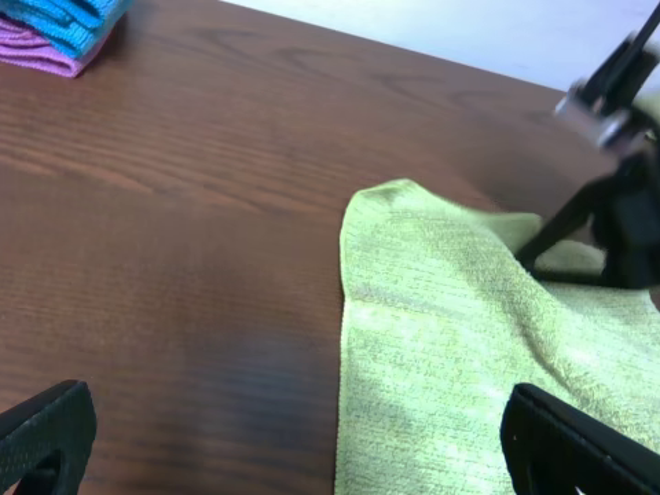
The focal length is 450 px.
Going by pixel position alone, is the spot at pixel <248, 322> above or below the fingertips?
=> In the frame, the spot at pixel <248, 322> is above the fingertips.
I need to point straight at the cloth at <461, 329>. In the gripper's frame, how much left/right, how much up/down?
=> Aligning the claw with the cloth at <461, 329> in gripper coordinates takes 10.9 centimetres right and 10.3 centimetres down.
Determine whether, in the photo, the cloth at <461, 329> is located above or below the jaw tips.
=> In the photo, the cloth at <461, 329> is above the jaw tips.
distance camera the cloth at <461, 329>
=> The camera is separated from the cloth at <461, 329> by 29.1 centimetres.
